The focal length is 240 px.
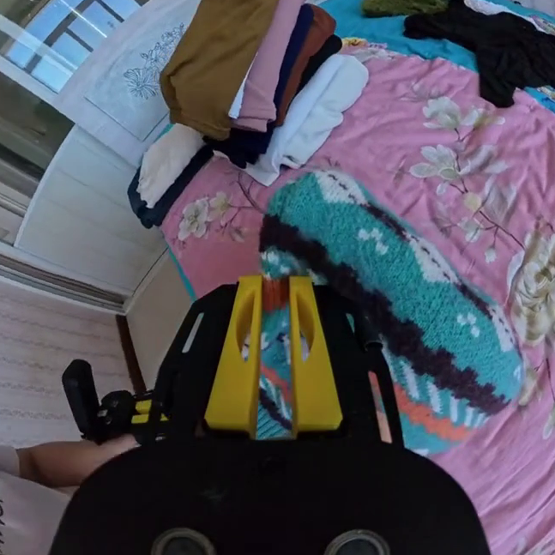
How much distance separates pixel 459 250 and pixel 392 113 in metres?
0.327

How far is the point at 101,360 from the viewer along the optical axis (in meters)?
1.265

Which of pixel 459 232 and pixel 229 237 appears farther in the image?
pixel 229 237

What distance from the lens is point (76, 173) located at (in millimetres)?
924

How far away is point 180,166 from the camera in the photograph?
2.025 feet

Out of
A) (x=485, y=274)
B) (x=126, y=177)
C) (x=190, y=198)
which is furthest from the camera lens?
(x=126, y=177)

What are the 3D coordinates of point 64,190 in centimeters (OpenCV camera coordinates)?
(-113.9, -46.6, 93.9)

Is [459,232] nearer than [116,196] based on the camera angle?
Yes

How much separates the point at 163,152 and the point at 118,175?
2.352ft

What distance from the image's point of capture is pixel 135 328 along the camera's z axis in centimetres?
168.0

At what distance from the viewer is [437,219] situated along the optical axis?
0.335 meters

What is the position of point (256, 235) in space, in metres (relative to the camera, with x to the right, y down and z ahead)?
(-0.044, -0.086, 0.485)

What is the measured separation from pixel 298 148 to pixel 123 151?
94.4cm

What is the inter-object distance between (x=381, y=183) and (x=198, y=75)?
0.368 meters

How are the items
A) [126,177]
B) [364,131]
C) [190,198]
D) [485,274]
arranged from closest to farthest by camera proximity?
[485,274] → [364,131] → [190,198] → [126,177]

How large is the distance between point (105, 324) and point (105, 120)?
4.520 feet

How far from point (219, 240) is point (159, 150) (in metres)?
0.404

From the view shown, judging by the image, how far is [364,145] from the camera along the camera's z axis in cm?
42.5

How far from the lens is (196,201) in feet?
1.995

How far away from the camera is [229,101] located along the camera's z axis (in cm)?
30.6

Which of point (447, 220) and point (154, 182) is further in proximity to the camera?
point (154, 182)

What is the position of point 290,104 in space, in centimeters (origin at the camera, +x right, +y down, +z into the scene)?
(2.7, -34.7, 41.2)

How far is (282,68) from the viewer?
12.63 inches
